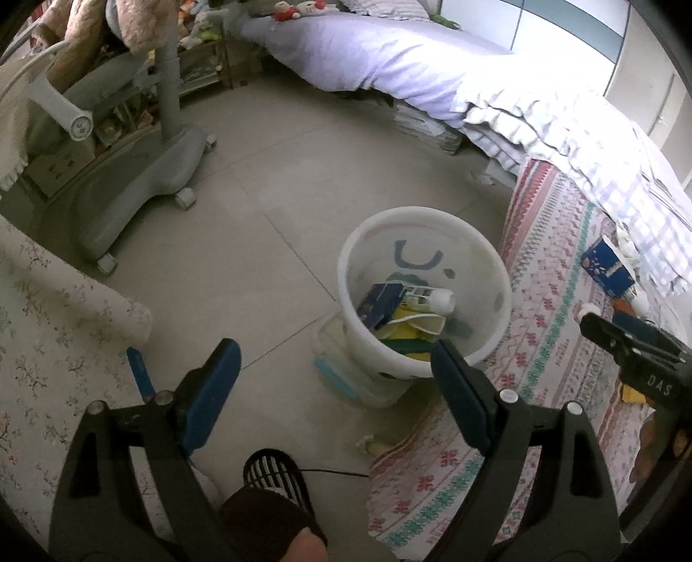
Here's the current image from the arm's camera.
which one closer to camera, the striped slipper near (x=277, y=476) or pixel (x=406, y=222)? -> pixel (x=406, y=222)
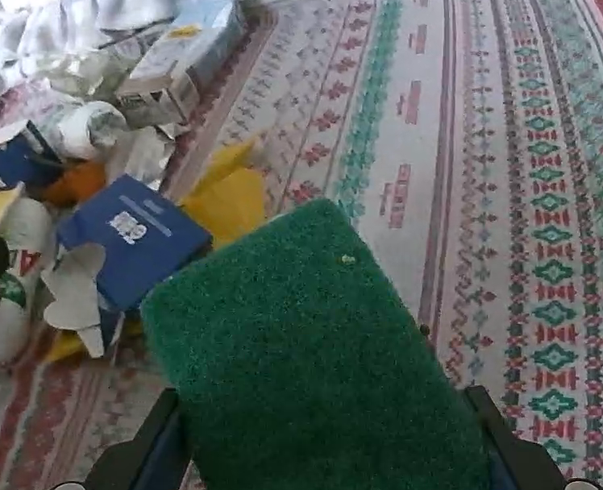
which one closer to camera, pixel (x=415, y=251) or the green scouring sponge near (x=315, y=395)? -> the green scouring sponge near (x=315, y=395)
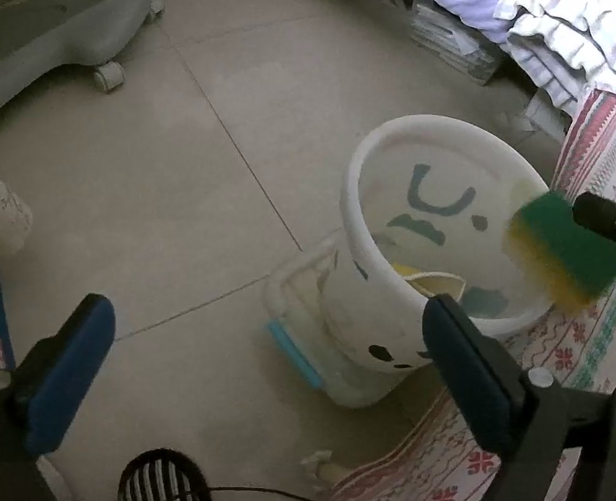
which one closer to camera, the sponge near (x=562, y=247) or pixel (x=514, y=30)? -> the sponge near (x=562, y=247)
